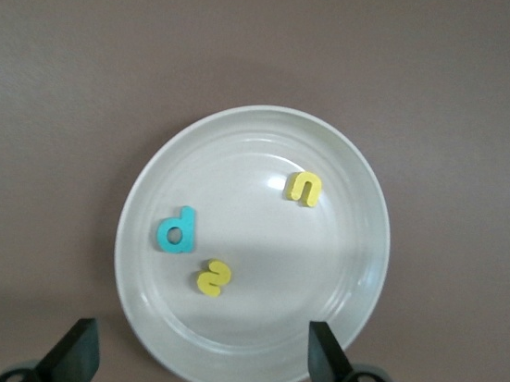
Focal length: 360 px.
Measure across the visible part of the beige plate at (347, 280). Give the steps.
Physical span ≈ 19.8 cm
Opposite edges: (135, 333), (367, 163)
Span in the image = sqrt((367 - 135)^2 + (333 - 163)^2) = 288 px
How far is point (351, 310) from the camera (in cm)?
27.5
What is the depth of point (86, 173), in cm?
23.6
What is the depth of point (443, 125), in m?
0.307
